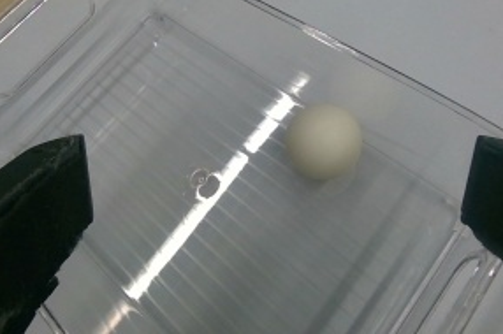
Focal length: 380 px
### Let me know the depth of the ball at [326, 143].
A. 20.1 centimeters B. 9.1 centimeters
A. 20.1 centimeters

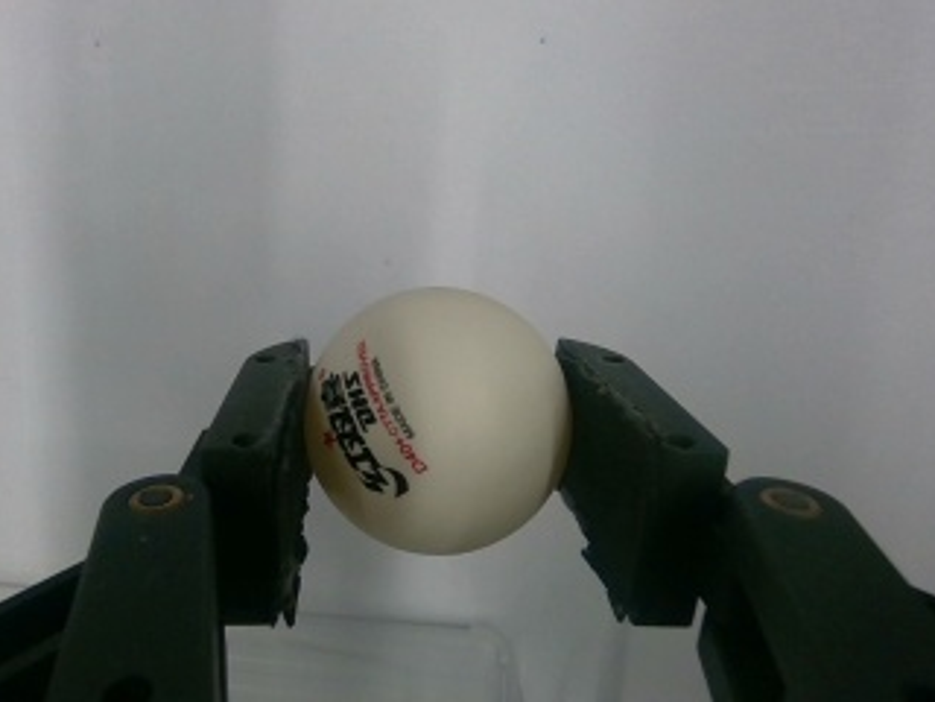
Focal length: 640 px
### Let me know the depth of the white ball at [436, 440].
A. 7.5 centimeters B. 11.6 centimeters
A. 7.5 centimeters

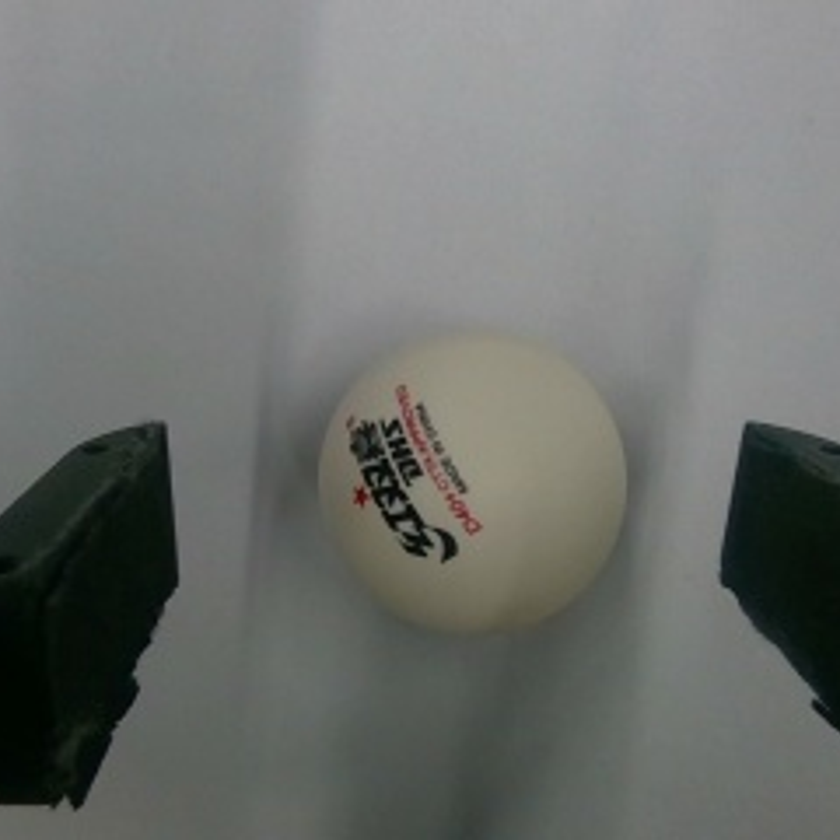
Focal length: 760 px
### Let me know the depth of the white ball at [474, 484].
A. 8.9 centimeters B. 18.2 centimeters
A. 8.9 centimeters

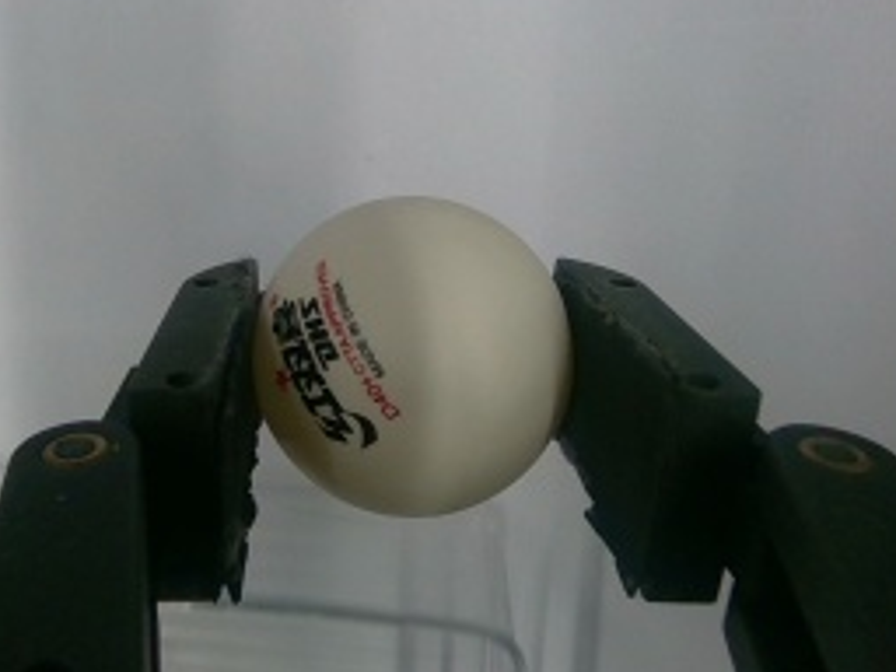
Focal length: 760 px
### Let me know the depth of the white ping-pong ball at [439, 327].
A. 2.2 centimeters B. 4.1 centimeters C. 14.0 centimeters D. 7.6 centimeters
D. 7.6 centimeters

